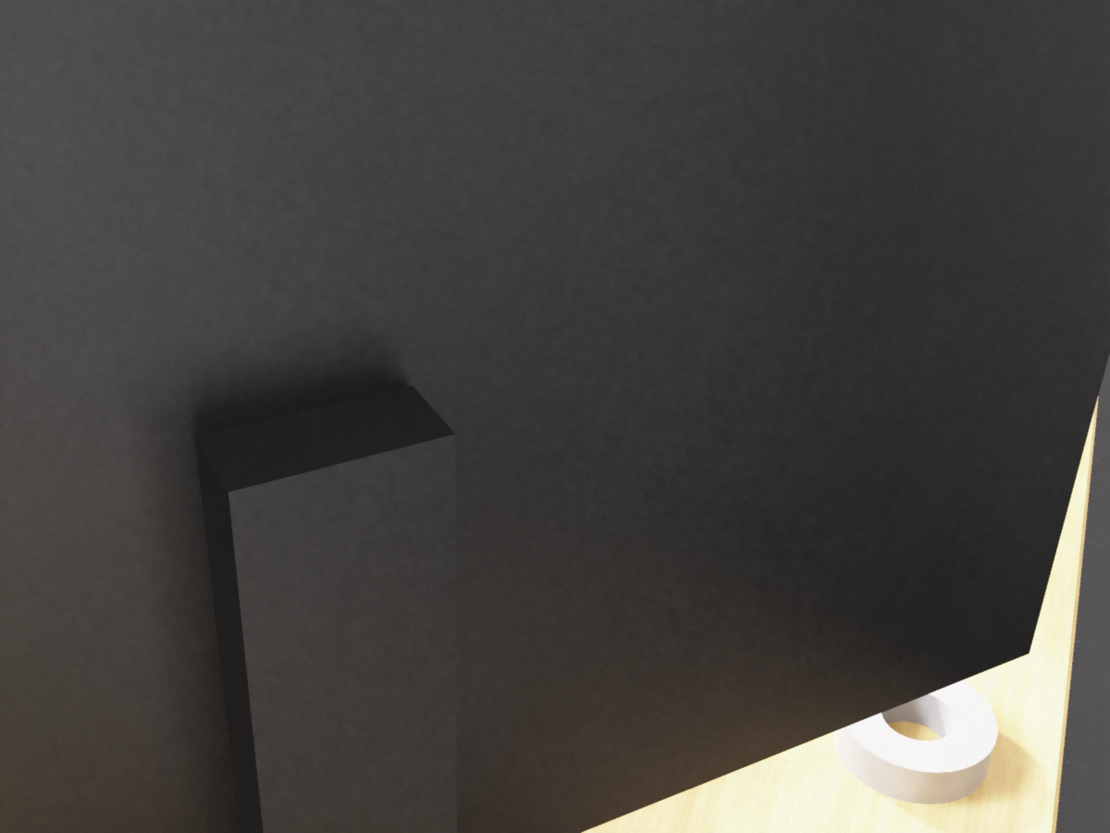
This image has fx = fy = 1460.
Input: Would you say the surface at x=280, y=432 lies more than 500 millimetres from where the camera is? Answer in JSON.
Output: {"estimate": false}
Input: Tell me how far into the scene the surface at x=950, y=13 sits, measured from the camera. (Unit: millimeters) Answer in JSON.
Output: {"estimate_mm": 392}
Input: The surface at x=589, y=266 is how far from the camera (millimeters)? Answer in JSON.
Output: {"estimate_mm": 374}
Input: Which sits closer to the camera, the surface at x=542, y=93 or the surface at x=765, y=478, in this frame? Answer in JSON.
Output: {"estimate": "surface at x=542, y=93"}
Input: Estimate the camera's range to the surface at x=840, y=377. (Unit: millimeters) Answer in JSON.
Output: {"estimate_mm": 441}
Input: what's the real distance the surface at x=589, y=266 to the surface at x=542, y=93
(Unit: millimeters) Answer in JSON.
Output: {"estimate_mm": 50}
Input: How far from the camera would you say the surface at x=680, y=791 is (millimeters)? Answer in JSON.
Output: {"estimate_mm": 504}
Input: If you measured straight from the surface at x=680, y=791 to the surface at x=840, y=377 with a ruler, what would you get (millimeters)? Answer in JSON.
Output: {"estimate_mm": 160}
